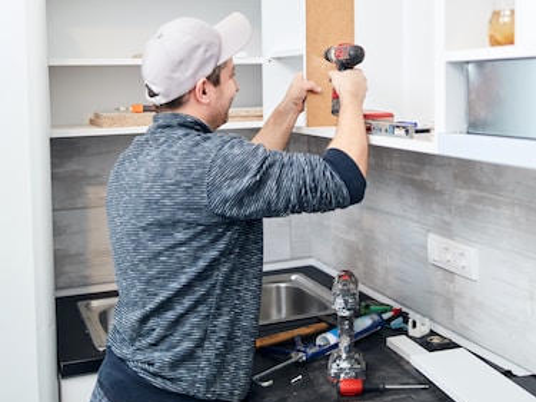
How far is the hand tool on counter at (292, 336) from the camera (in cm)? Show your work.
Edges: (255, 344), (329, 324)
True span ≈ 21.4 cm
Apparent span = √((329 - 255)² + (344 - 324)²) = 77 px
Focal length ≈ 710 px
Distance = focal length · true span / apparent span = 710 · 21.4 / 77 = 197.3 cm
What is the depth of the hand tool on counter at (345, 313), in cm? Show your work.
Edges: (347, 270), (346, 380)
True span ≈ 27.2 cm
Apparent span = √((347 - 346)² + (380 - 270)²) = 110 px
Distance = focal length · true span / apparent span = 710 · 27.2 / 110 = 175.6 cm
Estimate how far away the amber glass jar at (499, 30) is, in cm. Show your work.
Edges: (501, 9), (501, 46)
True span ≈ 6.6 cm
Apparent span = 46 - 9 = 37 px
Distance = focal length · true span / apparent span = 710 · 6.6 / 37 = 126.6 cm
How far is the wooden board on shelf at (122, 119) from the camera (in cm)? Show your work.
Edges: (89, 119), (152, 119)
True span ≈ 20.2 cm
Apparent span = 152 - 89 = 63 px
Distance = focal length · true span / apparent span = 710 · 20.2 / 63 = 227.7 cm
